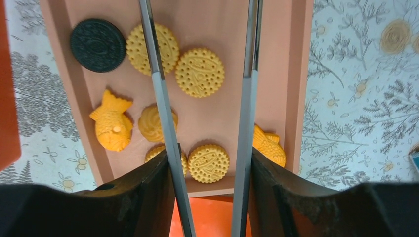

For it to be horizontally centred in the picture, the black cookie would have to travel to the right.
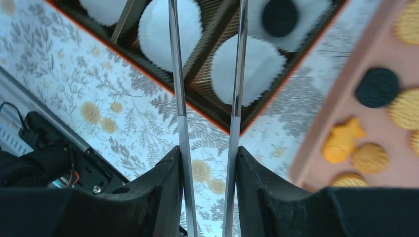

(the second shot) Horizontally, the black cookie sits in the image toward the right.
